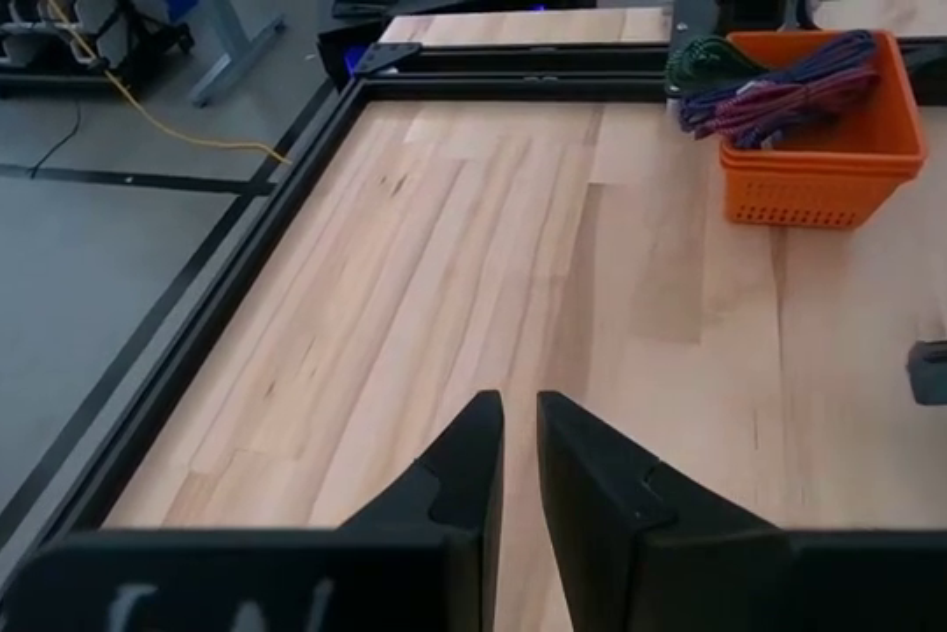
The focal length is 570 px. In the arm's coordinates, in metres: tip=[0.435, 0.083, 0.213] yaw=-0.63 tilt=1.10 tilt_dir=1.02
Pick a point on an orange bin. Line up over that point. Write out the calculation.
Orange bin: pixel (819, 181)
Where the gripper would land: below the image
Error right in the image ≈ 0.195 m
Error up in the image ≈ 0.251 m
Image right, in the arm's axes = (cos(yaw), sin(yaw)) = (cos(-0.63), sin(-0.63)) = (0.808, -0.589)
Image up, in the arm's axes = (-sin(yaw), cos(yaw)) = (0.589, 0.808)
Move = error right * image right + error up * image up = 0.195 * (0.808, -0.589) + 0.251 * (0.589, 0.808) = (0.305, 0.088) m
Goal = tip + move = (0.435, 0.083) + (0.305, 0.088) = (0.740, 0.171) m
Distance to move = sqrt(0.305^2 + 0.088^2) = 0.317 m
Lined up before moving (within 0.02 m)? 0.317 >= 0.02, so no
